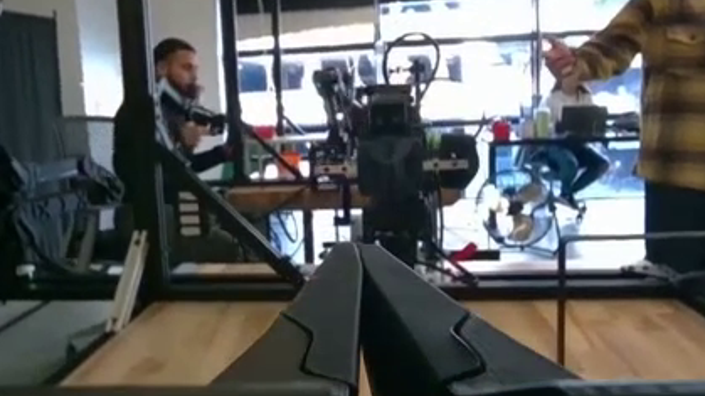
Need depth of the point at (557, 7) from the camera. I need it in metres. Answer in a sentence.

The point at (557, 7) is at a depth of 4.593 metres.

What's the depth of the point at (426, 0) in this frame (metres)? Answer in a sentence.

Measured from the camera, the point at (426, 0) is 4.610 metres away.

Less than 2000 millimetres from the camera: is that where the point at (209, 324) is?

Yes

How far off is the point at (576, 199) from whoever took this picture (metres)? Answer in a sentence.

The point at (576, 199) appears at a camera distance of 4.527 metres.

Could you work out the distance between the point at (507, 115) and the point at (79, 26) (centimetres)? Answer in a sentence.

Measured in 3D, the distance from the point at (507, 115) to the point at (79, 26) is 331.0 centimetres.

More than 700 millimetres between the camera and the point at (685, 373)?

No

